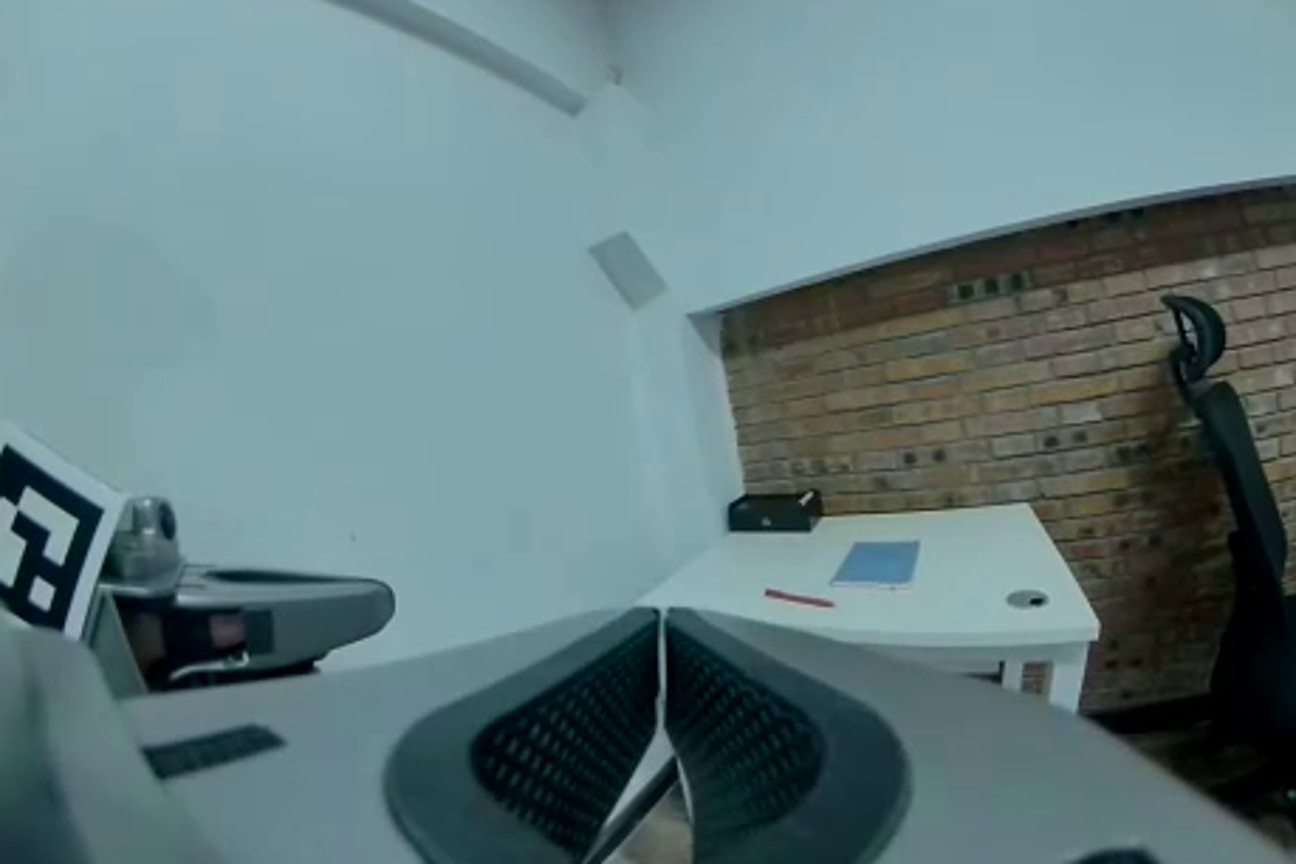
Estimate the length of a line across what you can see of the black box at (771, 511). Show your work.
Actual size ≈ 25.2 cm
Edge pixels: (729, 511), (820, 511)
Apparent size = 820 - 729 = 91 px
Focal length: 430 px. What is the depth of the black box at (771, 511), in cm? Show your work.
Distance from the camera = focal length * actual size / apparent size = 430 * 25.2 / 91 = 119.1 cm
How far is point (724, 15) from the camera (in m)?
1.05
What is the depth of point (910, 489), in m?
1.06
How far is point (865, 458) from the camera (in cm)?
112.4
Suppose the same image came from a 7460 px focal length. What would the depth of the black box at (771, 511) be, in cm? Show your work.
Distance from the camera = focal length * actual size / apparent size = 7460 * 25.2 / 91 = 2065.8 cm
